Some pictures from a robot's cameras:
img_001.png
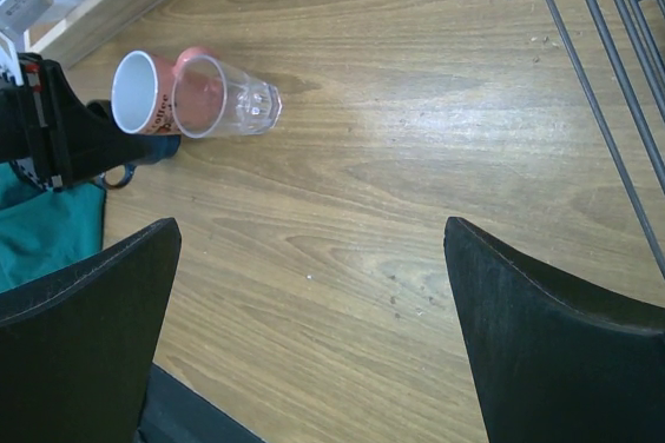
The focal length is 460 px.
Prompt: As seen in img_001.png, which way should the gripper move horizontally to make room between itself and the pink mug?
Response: right

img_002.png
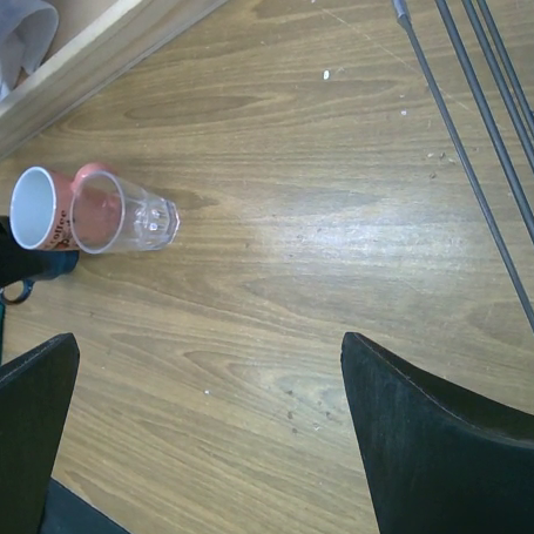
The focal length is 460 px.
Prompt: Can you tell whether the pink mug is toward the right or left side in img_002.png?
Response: left

